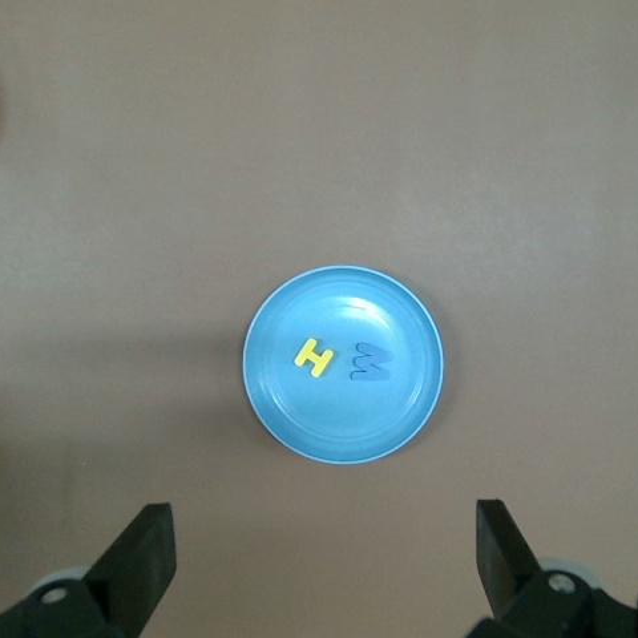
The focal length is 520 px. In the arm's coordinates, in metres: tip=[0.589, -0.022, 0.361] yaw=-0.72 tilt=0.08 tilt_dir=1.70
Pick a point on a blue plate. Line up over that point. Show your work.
Blue plate: pixel (344, 351)
Going straight down, the gripper lands at: (368, 358)
Error right in the picture ~ -0.025 m
Error up in the picture ~ 0.007 m
Picture right, in the arm's axes = (cos(yaw), sin(yaw)) = (cos(-0.72), sin(-0.72)) = (0.752, -0.659)
Picture up, in the arm's axes = (-sin(yaw), cos(yaw)) = (0.659, 0.752)
Move = error right * picture right + error up * picture up = -0.025 * (0.752, -0.659) + 0.007 * (0.659, 0.752) = (-0.014, 0.022) m
Target = tip + move = (0.589, -0.022) + (-0.014, 0.022) = (0.575, 0.000) m
Length of the move = sqrt((-0.014)**2 + 0.022**2) = 0.026 m
Lined up before moving (within 0.02 m)? 0.026 >= 0.02, so no
